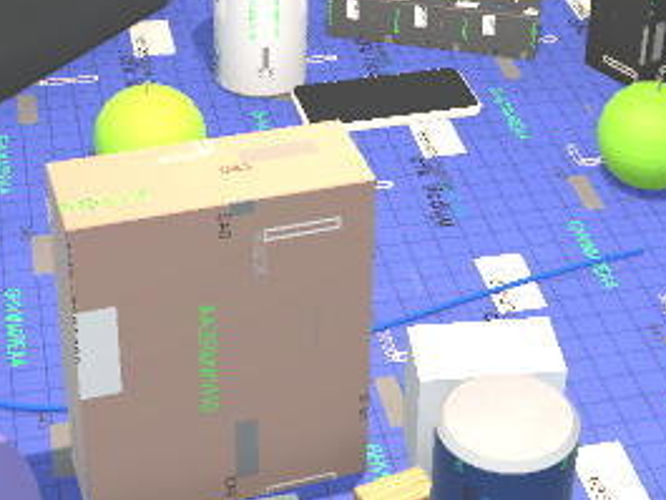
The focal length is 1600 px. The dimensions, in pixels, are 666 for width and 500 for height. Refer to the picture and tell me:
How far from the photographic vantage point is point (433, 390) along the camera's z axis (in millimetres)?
889

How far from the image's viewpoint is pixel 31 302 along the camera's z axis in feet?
3.50

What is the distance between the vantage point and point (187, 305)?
0.83 m

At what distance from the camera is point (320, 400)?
897 mm
